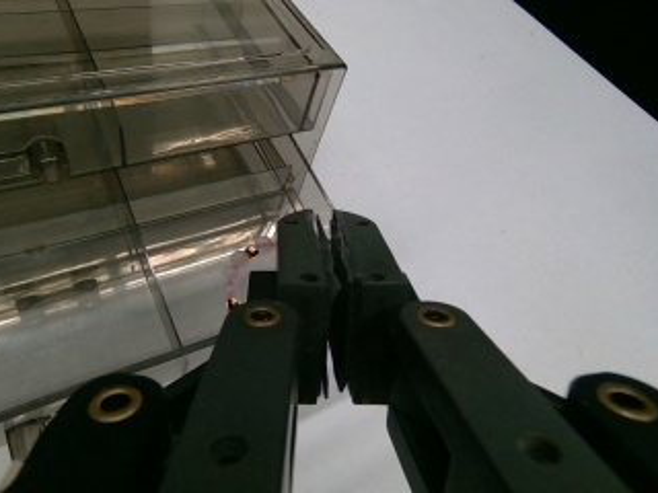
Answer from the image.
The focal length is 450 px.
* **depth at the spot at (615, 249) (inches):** 12.3
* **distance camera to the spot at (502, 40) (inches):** 17.4
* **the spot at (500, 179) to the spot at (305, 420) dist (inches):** 8.6
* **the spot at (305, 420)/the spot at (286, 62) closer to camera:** spot at (286, 62)
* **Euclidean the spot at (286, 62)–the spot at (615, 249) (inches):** 10.6
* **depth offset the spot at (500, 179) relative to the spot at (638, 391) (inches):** 10.0
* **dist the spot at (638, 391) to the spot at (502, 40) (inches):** 17.9
